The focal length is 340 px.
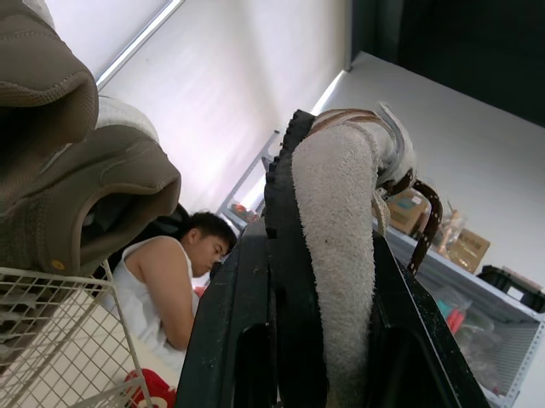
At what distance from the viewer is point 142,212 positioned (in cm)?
23.5

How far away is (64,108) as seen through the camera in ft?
0.466

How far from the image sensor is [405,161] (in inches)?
4.06

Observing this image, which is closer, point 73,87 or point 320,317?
point 320,317

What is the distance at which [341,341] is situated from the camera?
57mm

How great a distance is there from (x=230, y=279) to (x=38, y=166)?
0.470 feet

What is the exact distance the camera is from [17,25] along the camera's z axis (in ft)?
0.406

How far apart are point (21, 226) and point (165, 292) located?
0.840m

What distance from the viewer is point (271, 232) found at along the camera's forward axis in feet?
0.242

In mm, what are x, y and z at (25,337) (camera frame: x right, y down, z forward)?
(-180, 100, 241)

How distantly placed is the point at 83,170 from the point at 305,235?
18.4 centimetres

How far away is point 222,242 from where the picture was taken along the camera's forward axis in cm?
125.2

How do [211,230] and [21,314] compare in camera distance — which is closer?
[21,314]

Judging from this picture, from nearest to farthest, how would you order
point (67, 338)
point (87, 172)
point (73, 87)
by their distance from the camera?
1. point (73, 87)
2. point (87, 172)
3. point (67, 338)

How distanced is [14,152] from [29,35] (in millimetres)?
54

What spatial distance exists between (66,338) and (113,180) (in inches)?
6.57

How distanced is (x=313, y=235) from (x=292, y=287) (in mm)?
10

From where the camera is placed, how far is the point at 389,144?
0.098 meters

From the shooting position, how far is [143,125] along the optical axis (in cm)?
24.1

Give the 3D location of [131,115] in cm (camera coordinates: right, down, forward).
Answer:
(-10.1, -6.1, 23.9)

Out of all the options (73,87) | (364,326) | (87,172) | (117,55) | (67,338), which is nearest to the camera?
(364,326)

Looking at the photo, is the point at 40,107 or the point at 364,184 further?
the point at 40,107

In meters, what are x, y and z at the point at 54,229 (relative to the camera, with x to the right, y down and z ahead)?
(-0.130, 0.017, 0.198)
